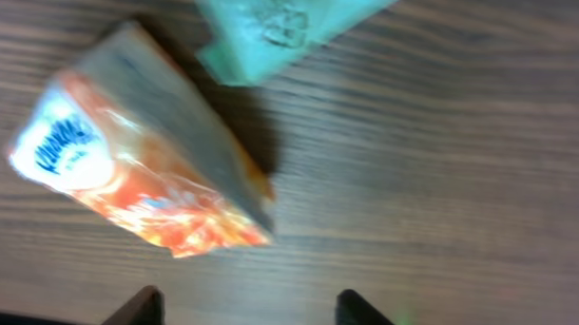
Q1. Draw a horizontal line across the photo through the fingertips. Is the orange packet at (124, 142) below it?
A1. no

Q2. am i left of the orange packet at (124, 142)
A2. no

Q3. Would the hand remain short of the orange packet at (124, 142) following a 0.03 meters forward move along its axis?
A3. no

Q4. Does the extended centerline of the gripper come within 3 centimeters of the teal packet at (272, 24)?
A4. no

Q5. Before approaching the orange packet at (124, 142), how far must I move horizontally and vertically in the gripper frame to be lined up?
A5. 0.035 meters left, 0.043 meters up

